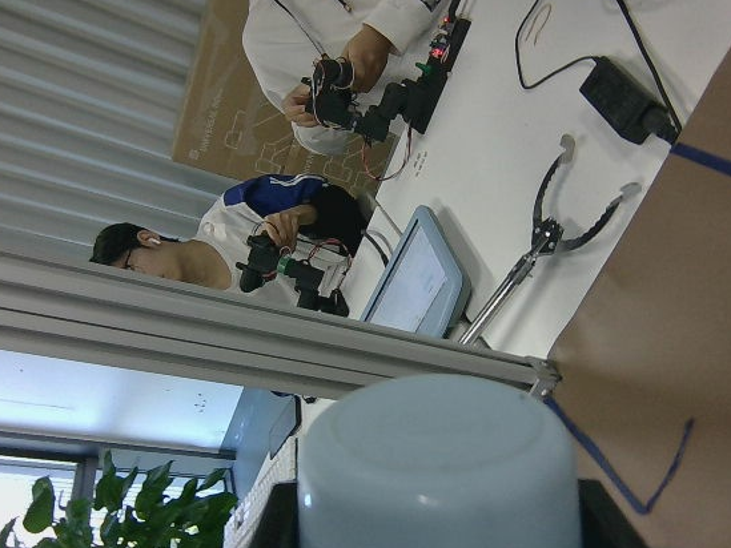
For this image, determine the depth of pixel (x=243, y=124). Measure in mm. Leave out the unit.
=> 2795
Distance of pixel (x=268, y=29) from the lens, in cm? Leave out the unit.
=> 137.0
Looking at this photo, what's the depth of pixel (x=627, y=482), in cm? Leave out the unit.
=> 46.7
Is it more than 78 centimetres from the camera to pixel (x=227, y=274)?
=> yes
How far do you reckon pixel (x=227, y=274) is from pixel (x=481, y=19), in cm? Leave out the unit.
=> 84.4
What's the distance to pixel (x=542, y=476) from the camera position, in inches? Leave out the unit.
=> 4.4
